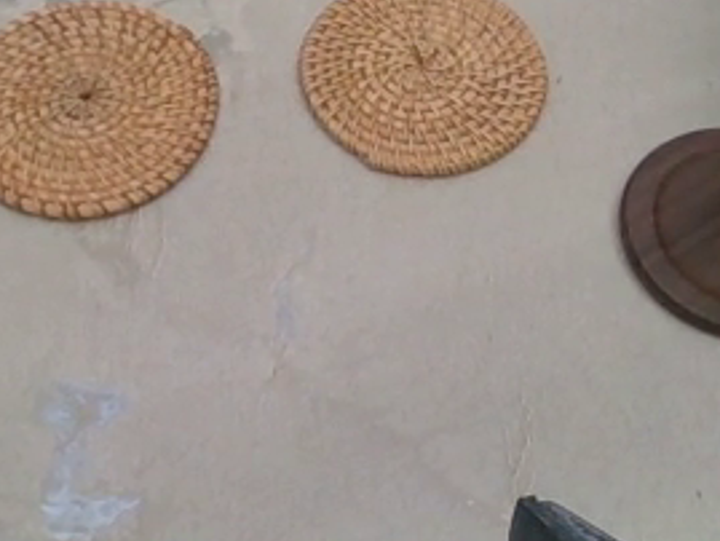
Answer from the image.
1. how far is the tan coasters at pixel column 81, row 105 from the surface at column 250, row 328 in real life
Give it in m.
0.119
2. Estimate the true distance between the surface at column 186, row 44 and the surface at column 137, row 352. Give it in m.
0.139
3. Could you estimate how far the surface at column 616, row 188 is from the camera? Give it in m.
0.412
4. The surface at column 12, row 137 to the surface at column 670, row 242, how far? Give it in m.
0.253
5. What distance separates the tan coasters at pixel column 81, row 105 from the camera? Give it in m.
0.414
6. Let me know whether the surface at column 12, row 137 is farther from the camera than 0.26 meters. Answer yes or no.
Yes.
7. Give the 3D distance separating the surface at column 616, row 188 and the surface at column 314, row 247. Give it in m.
0.119
